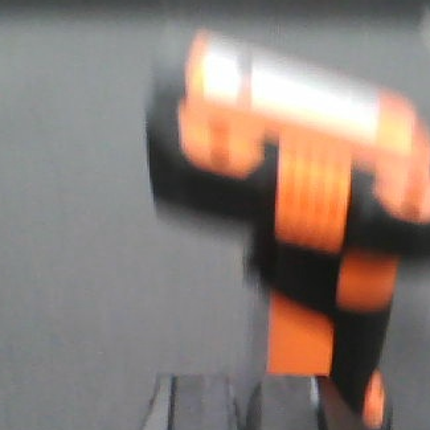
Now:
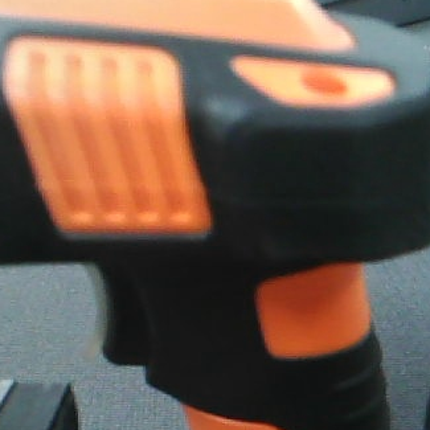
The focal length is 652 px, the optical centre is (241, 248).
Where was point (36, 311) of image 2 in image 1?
[120, 196]
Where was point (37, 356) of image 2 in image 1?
[121, 233]
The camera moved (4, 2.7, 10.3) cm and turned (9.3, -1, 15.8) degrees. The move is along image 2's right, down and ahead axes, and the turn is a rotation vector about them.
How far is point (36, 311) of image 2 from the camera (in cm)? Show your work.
Match in image 1: (120, 196)
Lens distortion: small
With the camera's turn undone = (120, 196) rotated by (-9.3, 1, -15.8) degrees = (136, 334)
Disparity in x = 136 - 36 = 100 px
Pixels from centre = 136 - 241 = -105 px
Depth = (focal length * move right - pixels from centre * move ahead) / disparity = (652 * 4 - (-105) * 10.3) / 100 = (2608 - (-1081.5)) / 100 = 3689.5 / 100 = 36.9 cm
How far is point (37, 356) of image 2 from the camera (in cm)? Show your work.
Match in image 1: (121, 233)
Lens distortion: small
With the camera's turn undone = (121, 233) rotated by (-9.3, 1, -15.8) degrees = (146, 370)
Disparity in x = 146 - 37 = 109 px
Pixels from centre = 146 - 241 = -95 px
Depth = (focal length * move right - pixels from centre * move ahead) / disparity = (652 * 4 - (-95) * 10.3) / 109 = (2608 - (-978.5)) / 109 = 3586.5 / 109 = 32.9 cm
